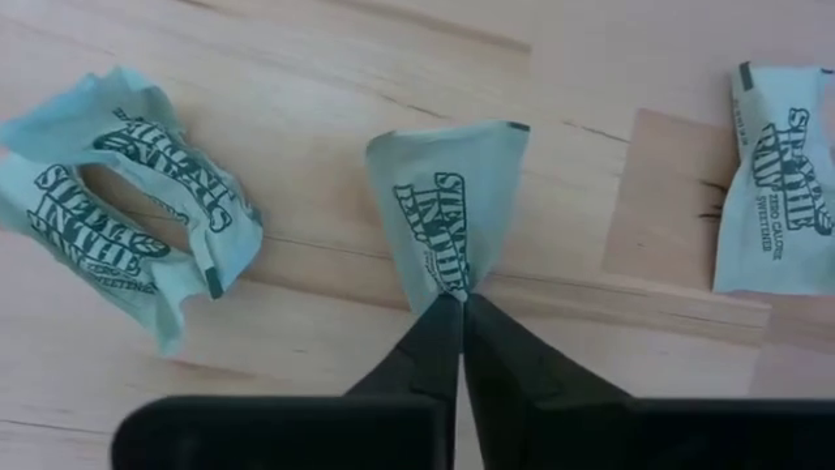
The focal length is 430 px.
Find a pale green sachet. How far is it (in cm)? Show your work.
Location: (775, 259)
Endpoints: (774, 293), (781, 69)
Apparent size = sqrt((781 - 774)**2 + (293 - 69)**2) = 224 px
Actual size ~ 5.9 cm
Distance = focal length * actual size / apparent size = 430 * 5.9 / 224 = 11.3 cm
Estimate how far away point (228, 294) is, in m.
0.11
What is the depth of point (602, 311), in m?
0.12
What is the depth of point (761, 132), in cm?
10.9
